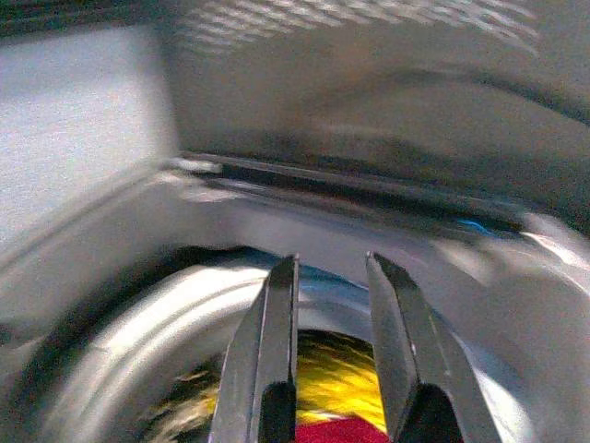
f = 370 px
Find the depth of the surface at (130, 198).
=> 15.3 inches
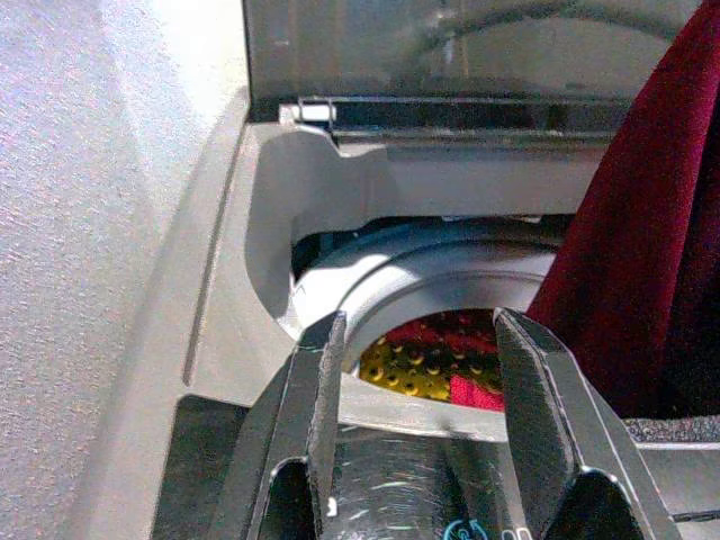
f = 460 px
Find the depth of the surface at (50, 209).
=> 14.0 inches
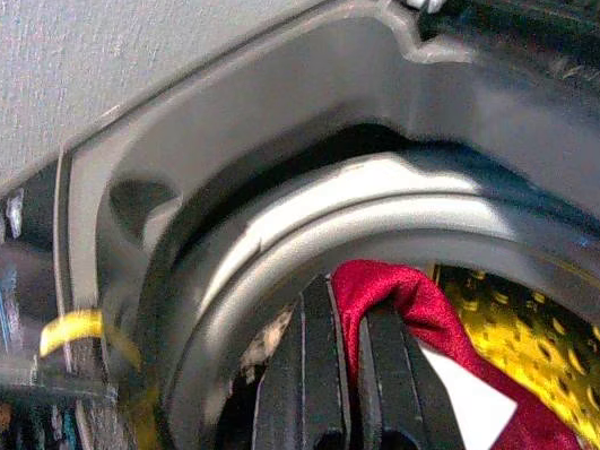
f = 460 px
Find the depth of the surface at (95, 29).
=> 15.7 inches
